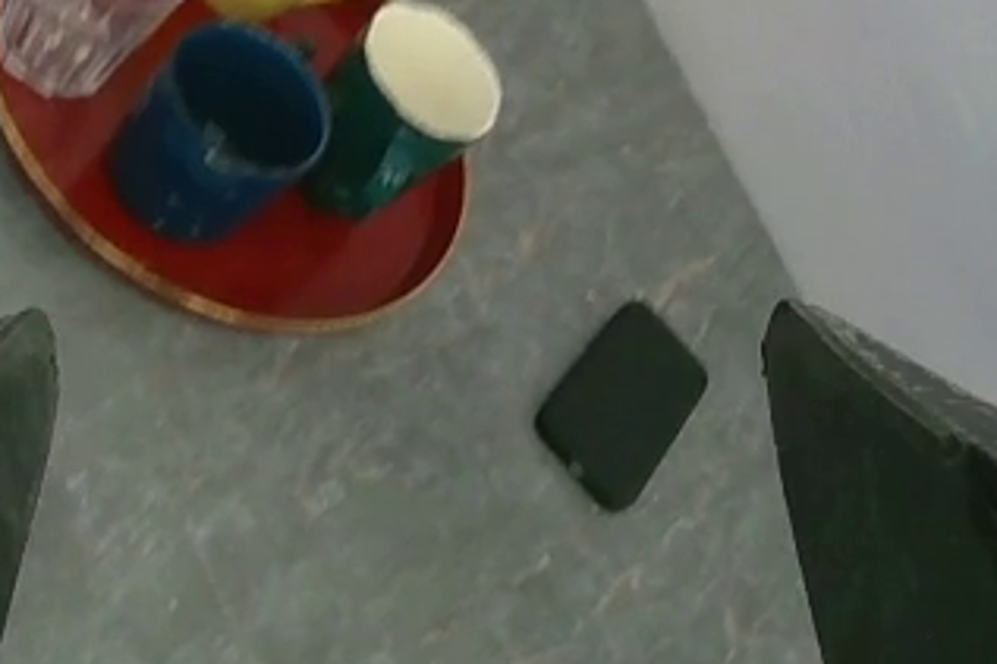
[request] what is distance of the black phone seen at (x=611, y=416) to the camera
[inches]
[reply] 29.0 in.
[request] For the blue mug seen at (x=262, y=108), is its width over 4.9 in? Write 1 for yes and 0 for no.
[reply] 0
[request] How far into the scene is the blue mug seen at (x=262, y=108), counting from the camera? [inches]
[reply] 25.2 in.
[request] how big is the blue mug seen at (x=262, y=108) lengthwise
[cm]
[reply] 11.3 cm.
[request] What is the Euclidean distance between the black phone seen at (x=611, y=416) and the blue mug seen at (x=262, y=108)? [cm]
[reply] 28.3 cm.
